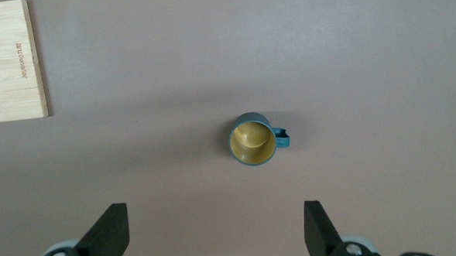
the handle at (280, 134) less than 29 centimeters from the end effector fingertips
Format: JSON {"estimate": false}
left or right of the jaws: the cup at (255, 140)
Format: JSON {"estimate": "right"}
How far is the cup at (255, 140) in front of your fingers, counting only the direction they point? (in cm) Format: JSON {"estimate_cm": 42.9}
